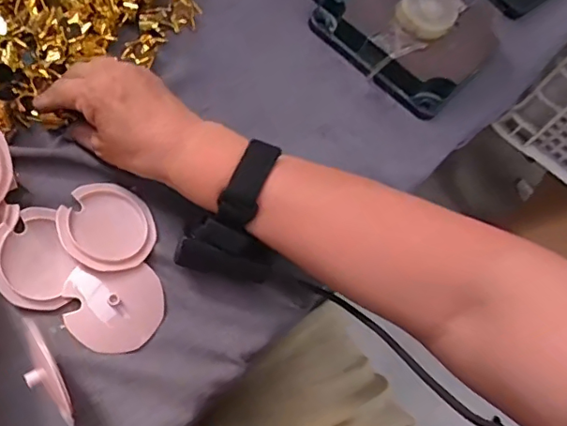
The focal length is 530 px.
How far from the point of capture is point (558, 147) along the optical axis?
76.9cm

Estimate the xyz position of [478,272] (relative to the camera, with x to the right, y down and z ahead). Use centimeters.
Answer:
(10.7, 3.6, 33.7)

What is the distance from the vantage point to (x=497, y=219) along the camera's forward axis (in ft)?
4.051

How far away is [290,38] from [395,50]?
0.090m

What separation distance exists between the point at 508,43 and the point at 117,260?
0.408 meters

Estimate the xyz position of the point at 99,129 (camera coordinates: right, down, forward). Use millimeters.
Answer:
(-134, -60, 366)

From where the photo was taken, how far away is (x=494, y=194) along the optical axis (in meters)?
1.196

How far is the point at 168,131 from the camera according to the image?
36.3 cm

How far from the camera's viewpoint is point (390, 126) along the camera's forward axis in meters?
0.494

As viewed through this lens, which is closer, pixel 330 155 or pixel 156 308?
pixel 156 308

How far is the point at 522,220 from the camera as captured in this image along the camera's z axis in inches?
47.79

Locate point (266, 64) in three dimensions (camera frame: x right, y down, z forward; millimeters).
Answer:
(-21, -131, 492)

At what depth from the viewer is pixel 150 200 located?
1.350 ft

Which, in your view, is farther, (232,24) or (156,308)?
(232,24)

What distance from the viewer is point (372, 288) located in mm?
359

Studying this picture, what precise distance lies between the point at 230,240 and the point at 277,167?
60 millimetres

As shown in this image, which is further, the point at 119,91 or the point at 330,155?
the point at 330,155

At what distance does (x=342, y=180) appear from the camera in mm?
366

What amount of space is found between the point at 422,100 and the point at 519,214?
78.4 cm

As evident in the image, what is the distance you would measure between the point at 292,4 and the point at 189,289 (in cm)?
29.3

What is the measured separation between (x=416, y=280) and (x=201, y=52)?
0.285 m
